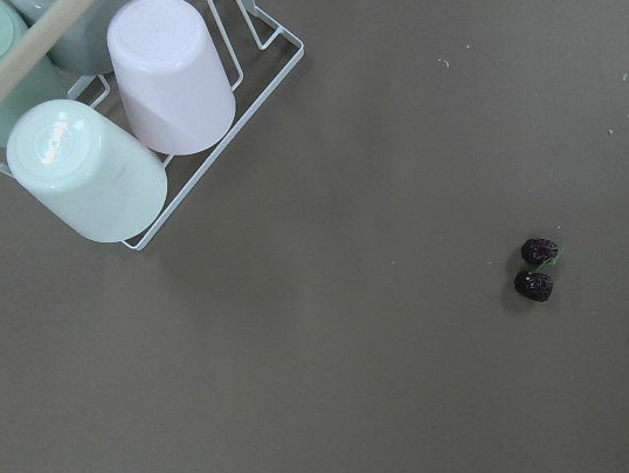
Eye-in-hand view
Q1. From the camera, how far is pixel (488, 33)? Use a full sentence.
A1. Pixel (488, 33) lies at roughly 19.3 inches from the camera.

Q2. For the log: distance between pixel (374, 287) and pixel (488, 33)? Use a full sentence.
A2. From pixel (374, 287) to pixel (488, 33) it is 10.0 inches.

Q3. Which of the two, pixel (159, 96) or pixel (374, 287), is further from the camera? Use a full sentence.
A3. Seen from the camera, of pixel (159, 96) and pixel (374, 287) the further one is pixel (374, 287).

